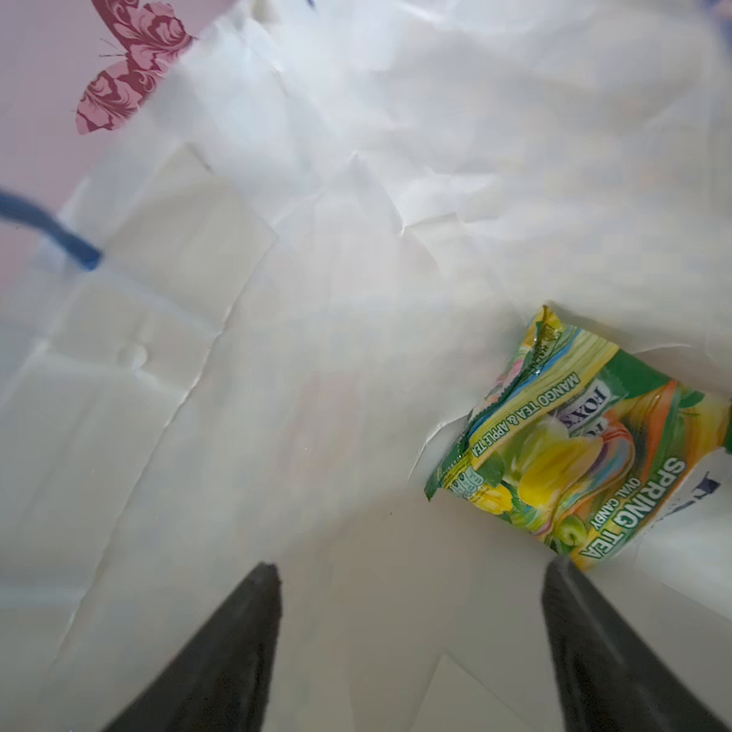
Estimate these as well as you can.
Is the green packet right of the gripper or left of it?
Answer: right
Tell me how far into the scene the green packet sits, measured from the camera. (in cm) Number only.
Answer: 20.4
